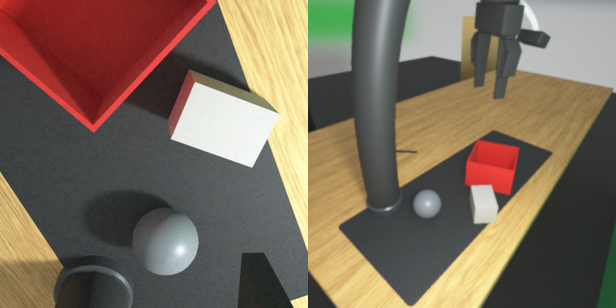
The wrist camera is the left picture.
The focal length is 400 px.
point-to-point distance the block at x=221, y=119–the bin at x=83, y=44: 0.14 m.
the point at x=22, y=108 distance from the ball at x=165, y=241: 0.19 m.
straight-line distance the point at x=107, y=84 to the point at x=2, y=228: 0.20 m.
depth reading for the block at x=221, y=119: 0.34 m.
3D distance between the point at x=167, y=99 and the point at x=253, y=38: 0.10 m.
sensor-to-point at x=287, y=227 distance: 0.44 m.
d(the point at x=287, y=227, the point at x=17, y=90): 0.32 m.
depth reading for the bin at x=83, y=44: 0.36 m.
